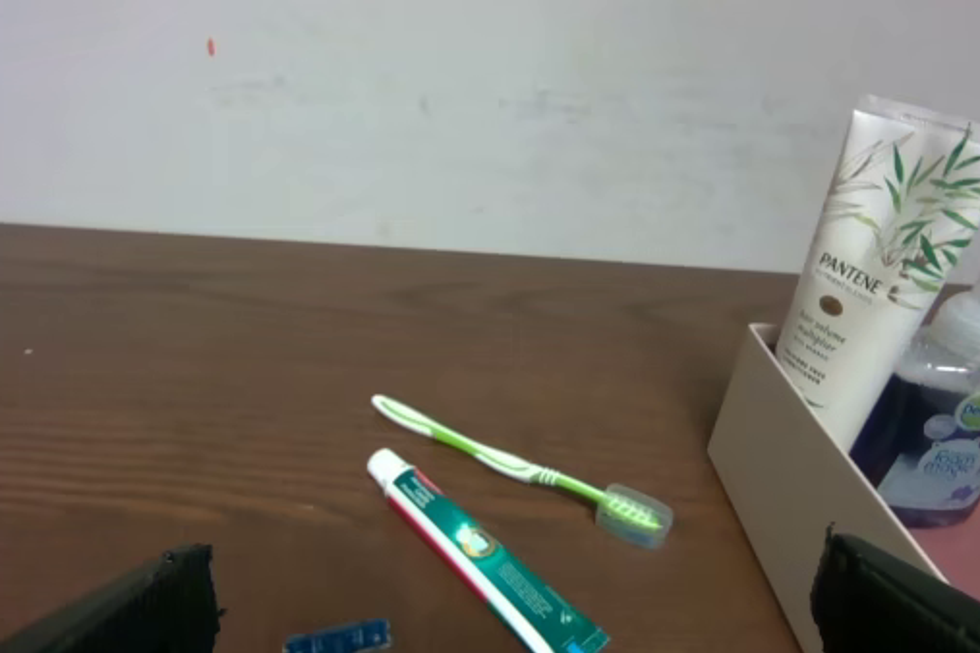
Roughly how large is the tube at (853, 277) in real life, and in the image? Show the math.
Real span ≈ 12.7 cm
Endpoints: (793, 379), (949, 116)
Span in pixels = √((949 - 793)² + (379 - 116)²) = 306 px
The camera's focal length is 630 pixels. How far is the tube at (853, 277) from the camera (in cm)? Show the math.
Depth = focal length · real span / span in pixels = 630 · 12.7 / 306 = 26.1 cm
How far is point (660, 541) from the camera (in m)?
0.318
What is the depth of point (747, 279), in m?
0.625
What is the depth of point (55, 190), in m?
0.565
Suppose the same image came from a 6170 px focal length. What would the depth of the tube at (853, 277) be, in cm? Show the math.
Depth = focal length · real span / span in pixels = 6170 · 12.7 / 306 = 256.1 cm
